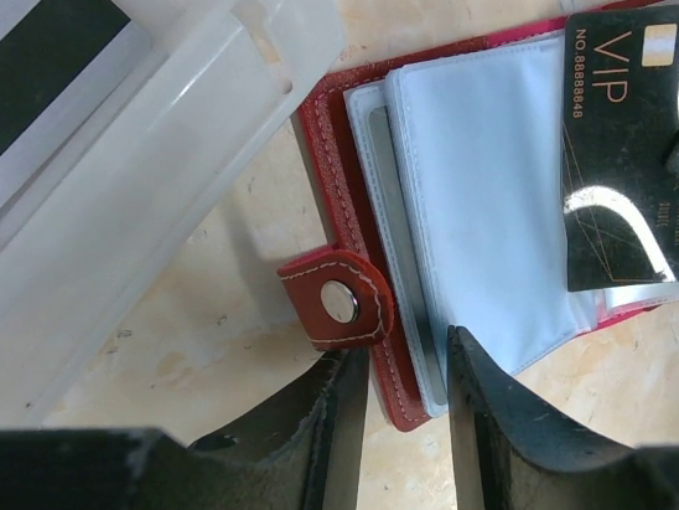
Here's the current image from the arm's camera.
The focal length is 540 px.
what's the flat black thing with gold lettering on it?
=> a vip card
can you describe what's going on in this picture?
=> a gripper's two dark fingers are positioned by an open reddish-brown card holder with clear plastic sleeves, and a black card rests on top of it. a whitish plastic container sits to the left, all on a beige marbled surface.
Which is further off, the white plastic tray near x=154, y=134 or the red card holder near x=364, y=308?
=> the red card holder
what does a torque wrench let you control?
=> it lets you control how tightly you turn a bolt or nut.
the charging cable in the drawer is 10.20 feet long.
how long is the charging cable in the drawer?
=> the charging cable is 10.20 feet long.
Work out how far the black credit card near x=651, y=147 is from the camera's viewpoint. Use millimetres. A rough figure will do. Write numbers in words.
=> one hundred fifty-four millimetres
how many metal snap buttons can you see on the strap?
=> there is one snap button on the strap.
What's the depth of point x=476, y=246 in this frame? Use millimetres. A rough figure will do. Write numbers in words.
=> one hundred forty-seven millimetres
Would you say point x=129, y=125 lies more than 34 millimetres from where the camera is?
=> yes
